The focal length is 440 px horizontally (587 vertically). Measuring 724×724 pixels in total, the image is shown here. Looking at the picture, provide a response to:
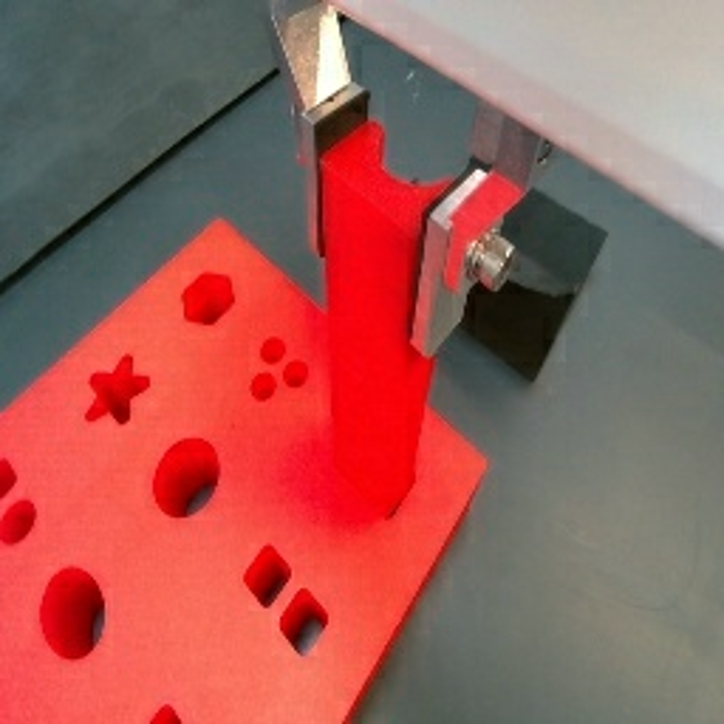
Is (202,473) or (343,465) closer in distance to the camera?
(343,465)

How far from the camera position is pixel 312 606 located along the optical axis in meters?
0.219

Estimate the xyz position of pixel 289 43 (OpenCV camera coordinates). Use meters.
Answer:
(-0.016, -0.062, 0.114)

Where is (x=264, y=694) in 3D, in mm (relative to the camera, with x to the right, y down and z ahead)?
(-39, 108, 191)

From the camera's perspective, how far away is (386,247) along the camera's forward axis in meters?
0.121

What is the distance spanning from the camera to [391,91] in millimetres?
472

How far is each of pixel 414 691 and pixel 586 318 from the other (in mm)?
239

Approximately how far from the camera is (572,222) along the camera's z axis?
0.344m

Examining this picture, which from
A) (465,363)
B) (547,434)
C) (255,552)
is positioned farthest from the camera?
(465,363)

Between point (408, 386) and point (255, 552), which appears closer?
point (408, 386)

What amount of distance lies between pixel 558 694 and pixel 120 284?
372mm

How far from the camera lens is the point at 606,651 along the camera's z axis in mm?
238

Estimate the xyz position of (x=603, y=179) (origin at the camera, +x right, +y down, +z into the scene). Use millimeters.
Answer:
(232, -129, 407)

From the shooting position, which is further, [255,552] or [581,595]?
[581,595]

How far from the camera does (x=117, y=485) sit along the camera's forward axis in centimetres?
23.3

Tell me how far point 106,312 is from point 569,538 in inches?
13.92

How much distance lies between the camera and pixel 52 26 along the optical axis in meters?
0.370

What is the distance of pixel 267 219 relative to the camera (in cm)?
39.1

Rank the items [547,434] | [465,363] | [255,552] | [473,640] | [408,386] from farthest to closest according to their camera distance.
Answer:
[465,363]
[547,434]
[473,640]
[255,552]
[408,386]

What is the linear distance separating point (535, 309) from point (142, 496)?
0.243m

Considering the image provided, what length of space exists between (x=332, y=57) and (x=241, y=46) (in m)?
0.418

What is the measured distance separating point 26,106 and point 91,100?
49mm

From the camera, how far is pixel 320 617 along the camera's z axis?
0.222 meters
